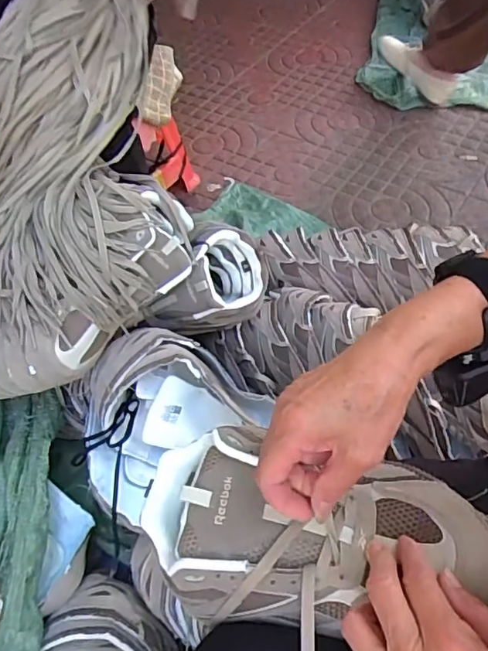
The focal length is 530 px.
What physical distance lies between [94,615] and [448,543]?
0.420m

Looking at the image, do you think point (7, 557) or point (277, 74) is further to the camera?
point (277, 74)

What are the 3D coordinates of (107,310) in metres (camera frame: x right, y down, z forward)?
(-0.153, -0.018, 0.600)

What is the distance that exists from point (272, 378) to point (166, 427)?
0.195m

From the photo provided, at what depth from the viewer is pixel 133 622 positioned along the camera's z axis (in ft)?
1.913

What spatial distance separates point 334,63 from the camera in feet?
4.878

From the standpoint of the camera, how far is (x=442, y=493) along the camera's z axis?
15.01 inches

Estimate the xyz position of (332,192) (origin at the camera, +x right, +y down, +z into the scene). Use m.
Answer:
(0.198, -0.298, 1.169)

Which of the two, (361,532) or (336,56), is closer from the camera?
(361,532)

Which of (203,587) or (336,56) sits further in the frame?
(336,56)

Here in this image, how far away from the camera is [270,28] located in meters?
1.606

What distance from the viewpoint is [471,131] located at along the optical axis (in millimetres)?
1269

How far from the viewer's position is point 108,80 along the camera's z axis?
0.634m

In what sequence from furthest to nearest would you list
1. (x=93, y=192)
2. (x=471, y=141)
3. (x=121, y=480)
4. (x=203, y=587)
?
1. (x=471, y=141)
2. (x=121, y=480)
3. (x=93, y=192)
4. (x=203, y=587)

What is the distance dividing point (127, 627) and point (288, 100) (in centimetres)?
123.1

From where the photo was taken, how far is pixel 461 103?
1.323 meters

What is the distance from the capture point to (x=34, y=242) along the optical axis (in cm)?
58.4

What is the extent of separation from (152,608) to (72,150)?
1.745 feet

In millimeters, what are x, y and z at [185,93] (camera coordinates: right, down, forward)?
(-155, -619, 1402)

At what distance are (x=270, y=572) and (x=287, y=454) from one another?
3.39 inches

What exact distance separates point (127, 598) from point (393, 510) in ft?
1.237

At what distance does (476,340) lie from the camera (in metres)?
0.330

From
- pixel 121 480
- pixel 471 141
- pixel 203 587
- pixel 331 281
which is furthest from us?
pixel 471 141
